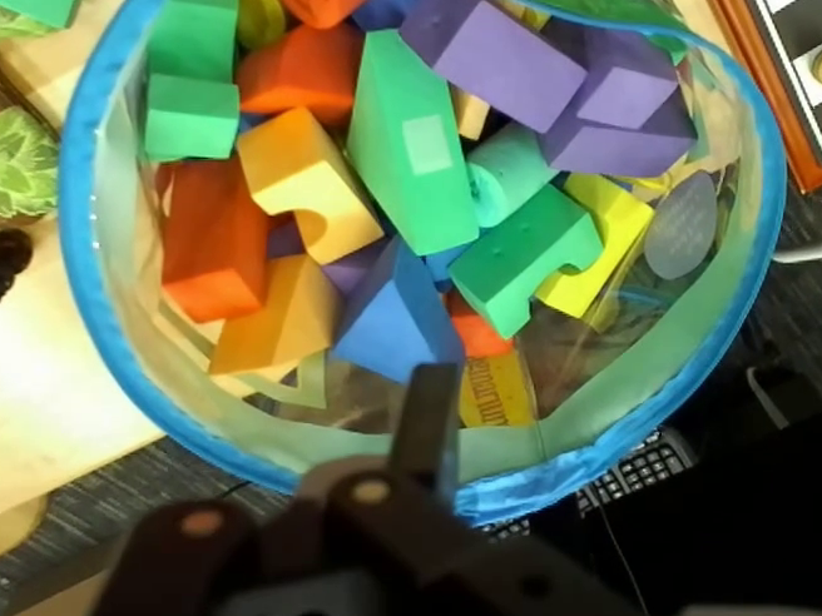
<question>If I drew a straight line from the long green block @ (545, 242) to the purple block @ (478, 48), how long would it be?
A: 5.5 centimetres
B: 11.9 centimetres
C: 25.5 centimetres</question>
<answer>B</answer>
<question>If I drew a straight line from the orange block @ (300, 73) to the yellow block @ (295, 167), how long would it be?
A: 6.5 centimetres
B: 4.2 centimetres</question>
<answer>B</answer>
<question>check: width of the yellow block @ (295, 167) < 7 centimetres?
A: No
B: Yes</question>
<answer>B</answer>
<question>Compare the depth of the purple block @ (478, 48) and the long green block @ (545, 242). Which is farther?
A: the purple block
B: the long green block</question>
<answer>B</answer>
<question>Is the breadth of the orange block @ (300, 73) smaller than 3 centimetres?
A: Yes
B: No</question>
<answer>B</answer>
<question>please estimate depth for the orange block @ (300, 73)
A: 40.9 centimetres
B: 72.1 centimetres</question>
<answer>A</answer>
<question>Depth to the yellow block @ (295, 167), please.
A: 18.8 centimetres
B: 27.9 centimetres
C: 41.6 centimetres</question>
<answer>C</answer>
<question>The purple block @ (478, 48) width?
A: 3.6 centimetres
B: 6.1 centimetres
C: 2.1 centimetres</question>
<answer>A</answer>
